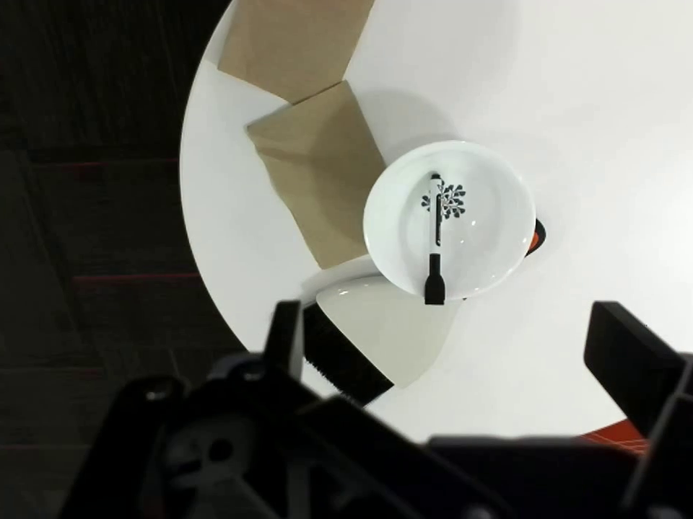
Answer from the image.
**Question:** Who's closer to the camera, the spot at pixel 157,51 or the spot at pixel 544,179?
**Answer:** The spot at pixel 544,179, it seems.

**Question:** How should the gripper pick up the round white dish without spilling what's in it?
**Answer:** Grip it gently by the rim and keep it level while lifting.

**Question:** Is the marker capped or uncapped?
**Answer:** Capped

**Question:** Please compute the straight-line distance between the spot at pixel 157,51 and the round white table at 634,144.
**Answer:** About 40.2 in apart.

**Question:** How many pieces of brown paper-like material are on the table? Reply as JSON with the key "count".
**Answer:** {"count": 2}

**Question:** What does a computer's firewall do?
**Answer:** Filters network traffic

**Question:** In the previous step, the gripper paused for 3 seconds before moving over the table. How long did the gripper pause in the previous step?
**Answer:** The gripper paused for 3 seconds.

**Question:** does the camera sit more than 10 in from the white bowl at 491,231
Answer yes or no.
**Answer:** yes

